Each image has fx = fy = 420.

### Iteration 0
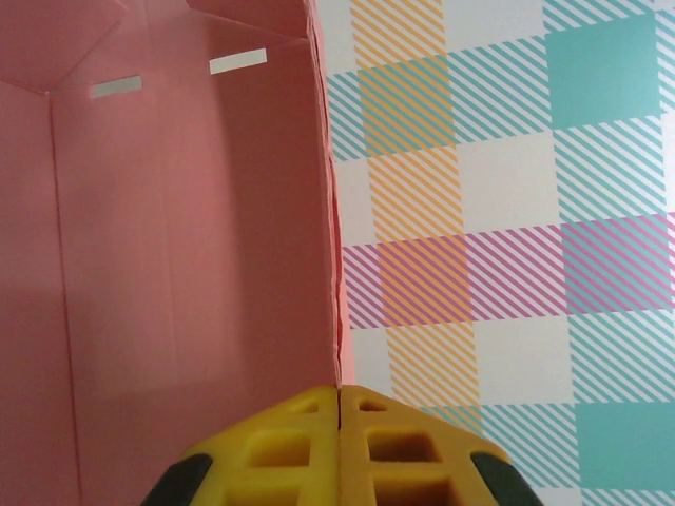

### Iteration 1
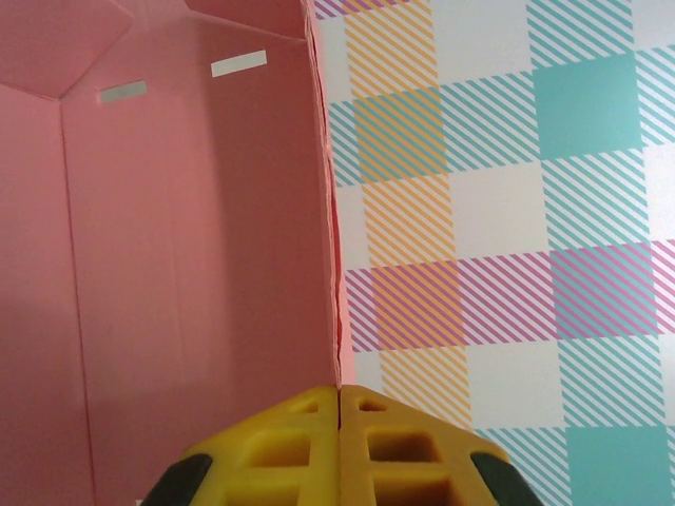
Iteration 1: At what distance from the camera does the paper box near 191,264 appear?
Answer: 0.144 meters.
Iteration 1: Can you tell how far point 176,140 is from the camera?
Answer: 0.144 meters.
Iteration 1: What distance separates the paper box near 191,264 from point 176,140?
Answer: 0.043 meters.
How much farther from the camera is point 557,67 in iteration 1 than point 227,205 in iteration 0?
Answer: 0.243 meters.
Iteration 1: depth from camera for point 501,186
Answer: 0.401 meters.
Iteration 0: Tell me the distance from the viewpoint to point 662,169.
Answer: 0.364 meters.
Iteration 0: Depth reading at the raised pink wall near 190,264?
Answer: 0.146 meters.
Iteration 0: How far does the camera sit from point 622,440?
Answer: 0.392 meters.
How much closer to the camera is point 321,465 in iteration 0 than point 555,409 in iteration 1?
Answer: 0.342 meters.
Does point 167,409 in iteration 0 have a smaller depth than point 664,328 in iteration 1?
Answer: Yes.
